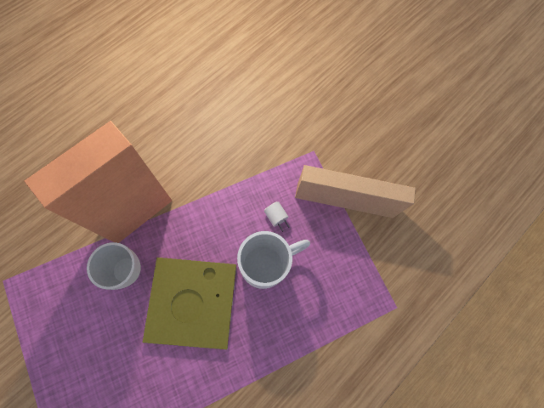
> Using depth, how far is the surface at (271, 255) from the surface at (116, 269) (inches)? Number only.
10.1
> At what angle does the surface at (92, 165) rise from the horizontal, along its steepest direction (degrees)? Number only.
0
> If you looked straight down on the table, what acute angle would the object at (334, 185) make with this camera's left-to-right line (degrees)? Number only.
11
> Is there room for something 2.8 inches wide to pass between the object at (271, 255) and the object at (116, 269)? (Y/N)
Y.
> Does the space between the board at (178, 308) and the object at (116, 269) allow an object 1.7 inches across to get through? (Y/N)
N.
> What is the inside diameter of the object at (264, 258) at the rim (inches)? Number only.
2.7
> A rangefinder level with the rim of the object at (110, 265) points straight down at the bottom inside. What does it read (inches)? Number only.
2.6
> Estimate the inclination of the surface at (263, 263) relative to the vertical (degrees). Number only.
90
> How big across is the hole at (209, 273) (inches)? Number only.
0.8
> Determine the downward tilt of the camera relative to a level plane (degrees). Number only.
74
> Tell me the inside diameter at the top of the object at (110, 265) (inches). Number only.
2.4
